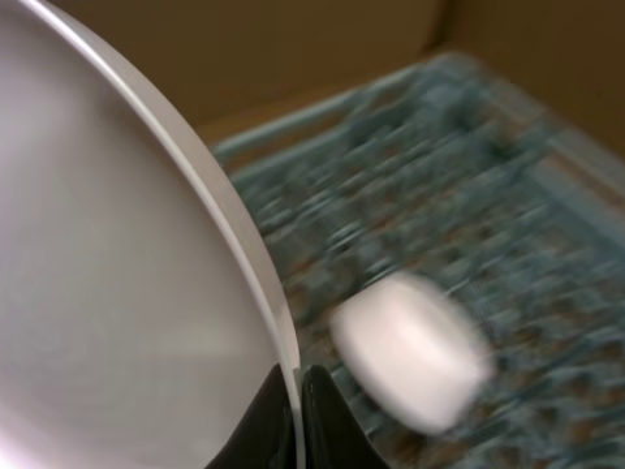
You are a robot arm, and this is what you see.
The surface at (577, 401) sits 13.0 inches from the camera.
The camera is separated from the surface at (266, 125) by 16.3 inches.
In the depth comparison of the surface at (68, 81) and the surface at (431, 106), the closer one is the surface at (68, 81).
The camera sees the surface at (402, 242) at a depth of 16.0 inches.
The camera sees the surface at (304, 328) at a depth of 13.8 inches.
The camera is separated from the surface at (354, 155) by 17.9 inches.
